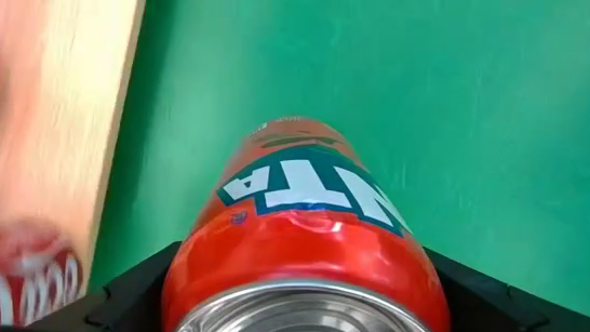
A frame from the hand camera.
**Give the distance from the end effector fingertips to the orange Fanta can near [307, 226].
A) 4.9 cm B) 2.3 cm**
A

